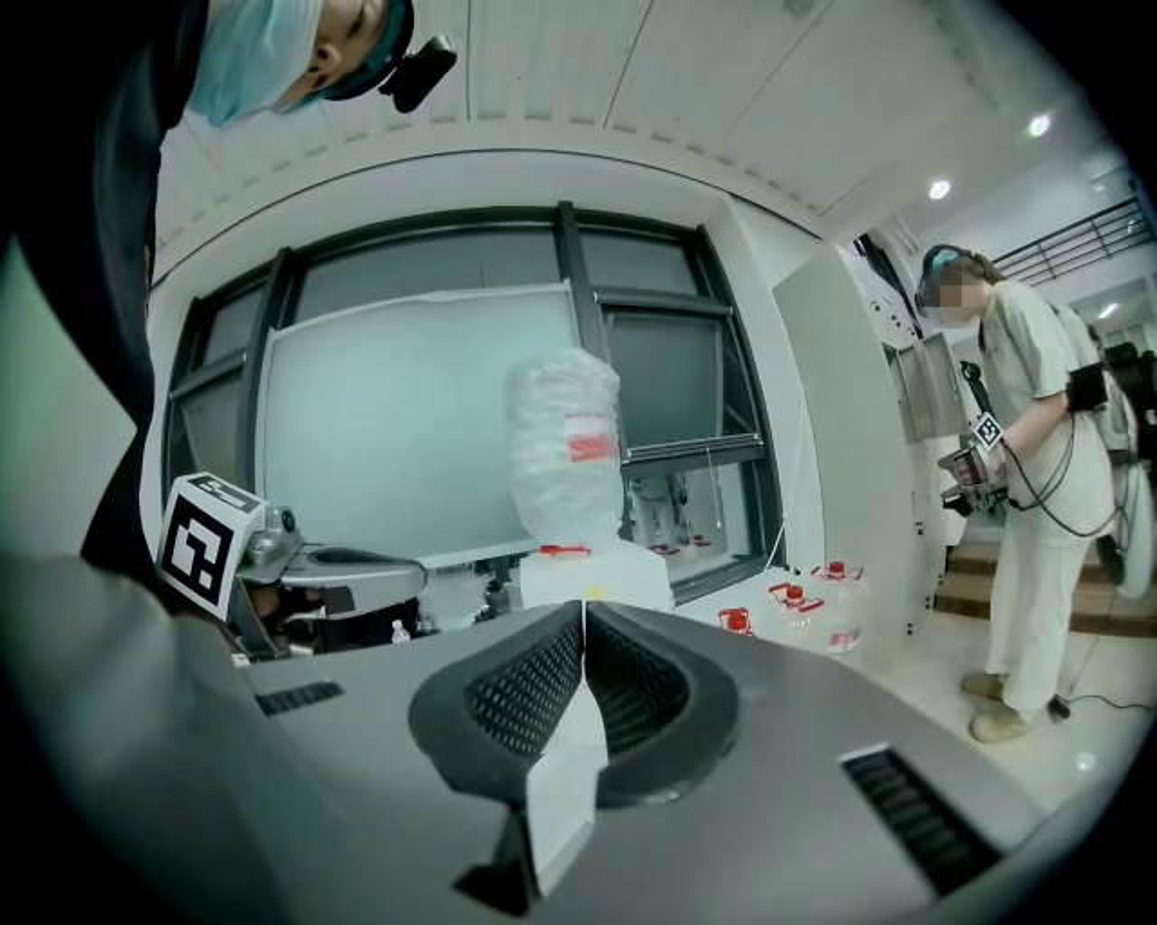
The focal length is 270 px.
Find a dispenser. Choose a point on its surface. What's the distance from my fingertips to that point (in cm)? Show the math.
Where the fingertips would meet: at (567, 592), depth ≈ 10.7 cm
Dispenser: at (597, 573), depth ≈ 52.6 cm
Ahead = object depth - fingertip depth = 52.6 - 10.7 = 41.9 cm
Right of the fingertips ≈ 3.3 cm
Down from the fingertips ≈ 16.8 cm
Distance = sqrt(ahead^2 + right^2 + down^2) = sqrt(41.9^2 + 3.3^2 + 16.8^2) = 45.3 cm
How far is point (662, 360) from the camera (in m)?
1.441
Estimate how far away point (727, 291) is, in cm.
142.9
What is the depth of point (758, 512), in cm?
147.6
